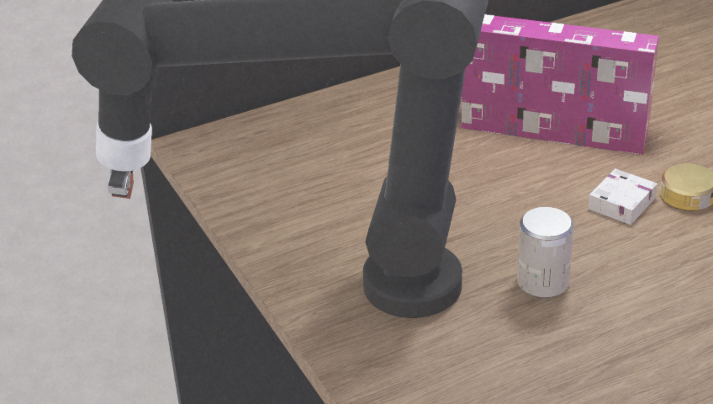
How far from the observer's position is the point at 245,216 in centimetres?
202.2

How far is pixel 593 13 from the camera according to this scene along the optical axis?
2.507 m

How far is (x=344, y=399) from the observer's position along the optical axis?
169.5 centimetres

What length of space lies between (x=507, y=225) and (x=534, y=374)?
1.059 feet

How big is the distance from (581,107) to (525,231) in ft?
1.270

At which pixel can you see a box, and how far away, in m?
(622,196), 1.981 m

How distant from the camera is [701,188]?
197.9 cm

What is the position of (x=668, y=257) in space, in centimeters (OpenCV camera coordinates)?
(45.2, 8.1, 190.4)

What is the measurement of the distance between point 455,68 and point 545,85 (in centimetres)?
55.4

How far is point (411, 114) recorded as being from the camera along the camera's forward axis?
65.12 inches

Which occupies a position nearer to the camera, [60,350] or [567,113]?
[567,113]

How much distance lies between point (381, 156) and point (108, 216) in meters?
1.652

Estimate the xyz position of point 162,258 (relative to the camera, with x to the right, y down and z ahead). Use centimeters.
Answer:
(-35.0, 10.3, 237.3)

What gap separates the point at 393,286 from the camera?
1.820 meters

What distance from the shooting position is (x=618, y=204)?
196.6 centimetres

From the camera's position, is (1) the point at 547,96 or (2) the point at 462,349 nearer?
(2) the point at 462,349

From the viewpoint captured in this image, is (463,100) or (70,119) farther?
(70,119)

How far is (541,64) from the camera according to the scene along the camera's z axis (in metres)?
2.081
